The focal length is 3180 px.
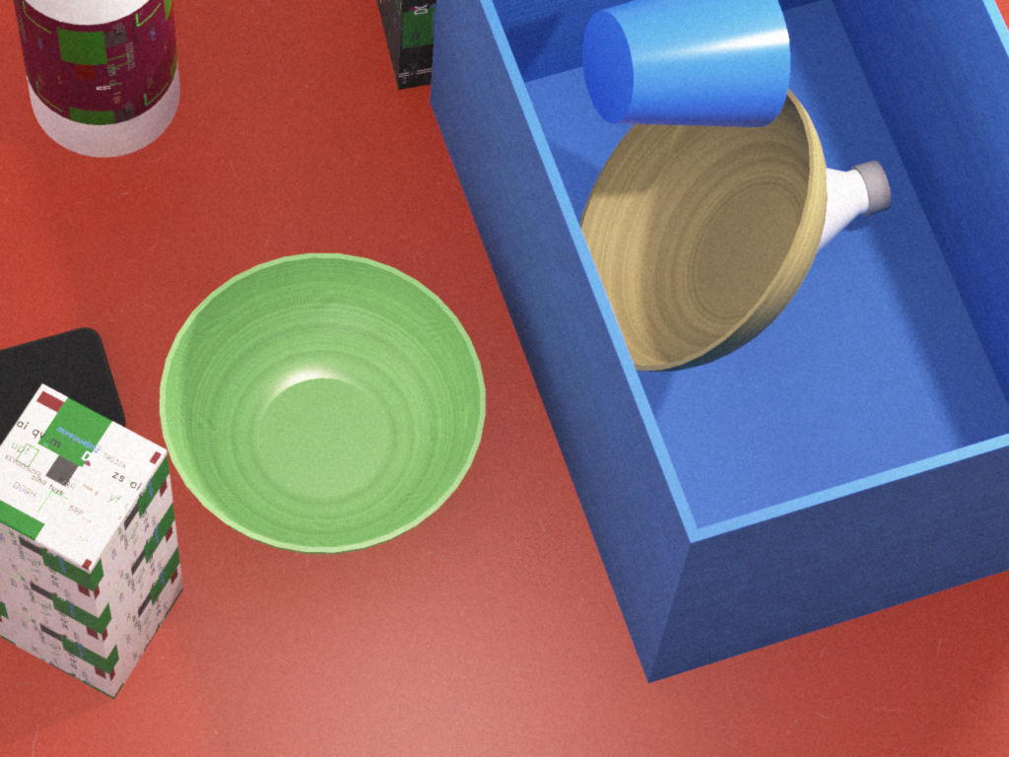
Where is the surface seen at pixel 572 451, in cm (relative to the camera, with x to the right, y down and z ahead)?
(3.8, 4.1, 177.2)

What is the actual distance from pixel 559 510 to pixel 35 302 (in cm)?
32.4

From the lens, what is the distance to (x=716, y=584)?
5.346 ft

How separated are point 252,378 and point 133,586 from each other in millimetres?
197

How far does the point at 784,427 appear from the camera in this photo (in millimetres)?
1816

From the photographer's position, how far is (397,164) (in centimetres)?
187.4

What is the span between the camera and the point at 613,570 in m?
1.757

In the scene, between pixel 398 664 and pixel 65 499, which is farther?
pixel 398 664

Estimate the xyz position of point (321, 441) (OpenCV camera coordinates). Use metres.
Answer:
(-0.103, 0.035, 1.796)

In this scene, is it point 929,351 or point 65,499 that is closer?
point 65,499

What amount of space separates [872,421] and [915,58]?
0.208 m

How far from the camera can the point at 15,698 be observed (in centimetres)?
173.1

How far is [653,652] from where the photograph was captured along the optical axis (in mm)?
1714

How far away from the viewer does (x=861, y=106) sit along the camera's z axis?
6.240 feet

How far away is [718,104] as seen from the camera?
1671 millimetres

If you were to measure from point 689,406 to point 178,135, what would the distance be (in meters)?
0.341

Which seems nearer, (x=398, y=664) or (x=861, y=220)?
(x=398, y=664)
